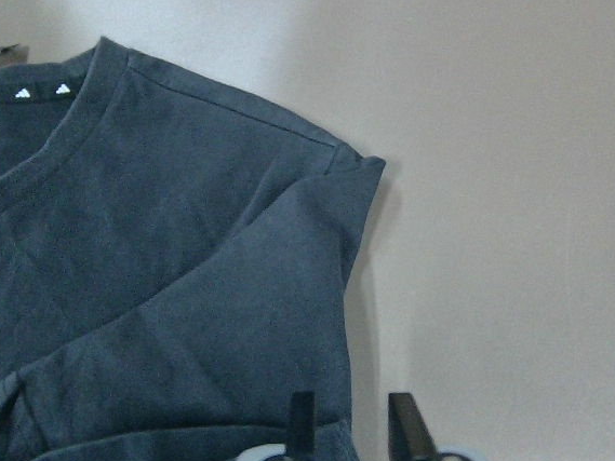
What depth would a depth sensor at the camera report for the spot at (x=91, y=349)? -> 8.6 in
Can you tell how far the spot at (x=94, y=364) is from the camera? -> 8.4 in
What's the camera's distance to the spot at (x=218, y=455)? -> 7.7 in
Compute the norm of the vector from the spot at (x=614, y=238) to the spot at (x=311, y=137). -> 5.7 in
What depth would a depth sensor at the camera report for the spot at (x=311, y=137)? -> 9.7 in
